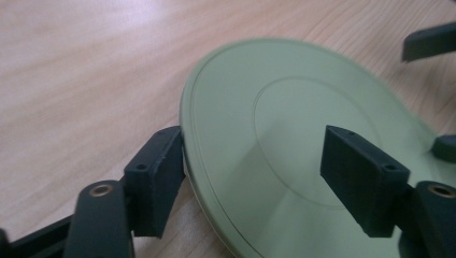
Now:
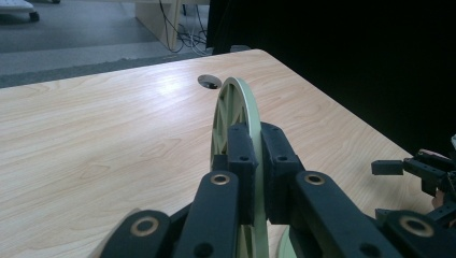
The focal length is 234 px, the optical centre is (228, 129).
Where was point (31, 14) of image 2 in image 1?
out of view
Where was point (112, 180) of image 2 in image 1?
out of view
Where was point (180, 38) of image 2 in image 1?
out of view
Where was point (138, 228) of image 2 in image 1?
on the gripper
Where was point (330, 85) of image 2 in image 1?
out of view
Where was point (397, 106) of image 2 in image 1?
out of view
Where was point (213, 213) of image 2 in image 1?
on the gripper
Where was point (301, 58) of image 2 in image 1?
out of view
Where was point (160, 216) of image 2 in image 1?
on the gripper
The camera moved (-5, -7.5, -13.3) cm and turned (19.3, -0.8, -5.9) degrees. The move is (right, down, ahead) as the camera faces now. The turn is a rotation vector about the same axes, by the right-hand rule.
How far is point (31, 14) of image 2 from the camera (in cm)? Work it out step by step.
Same point in image 1: out of view, so can't triangulate
Estimated depth ≈ 145.9 cm
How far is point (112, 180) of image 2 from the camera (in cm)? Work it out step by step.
Same point in image 1: out of view, so can't triangulate
Estimated depth ≈ 26.5 cm
